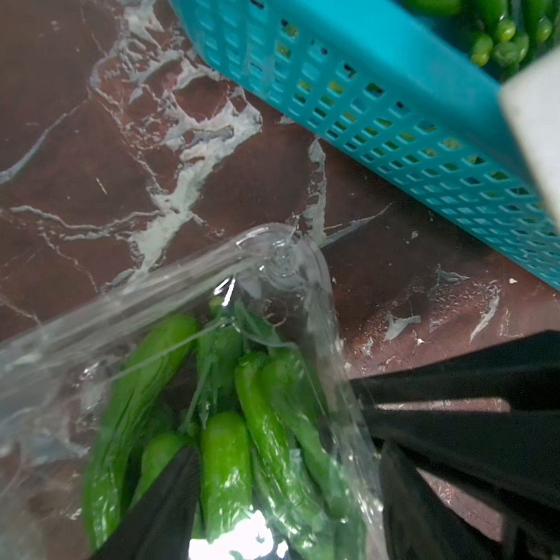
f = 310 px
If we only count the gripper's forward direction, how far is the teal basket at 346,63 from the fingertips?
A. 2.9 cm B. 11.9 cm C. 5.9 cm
C
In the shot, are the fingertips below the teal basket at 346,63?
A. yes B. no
A
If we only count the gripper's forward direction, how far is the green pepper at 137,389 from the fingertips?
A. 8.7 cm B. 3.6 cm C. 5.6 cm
B
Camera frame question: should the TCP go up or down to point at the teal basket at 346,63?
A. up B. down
A
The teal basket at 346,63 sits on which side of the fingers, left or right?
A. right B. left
A
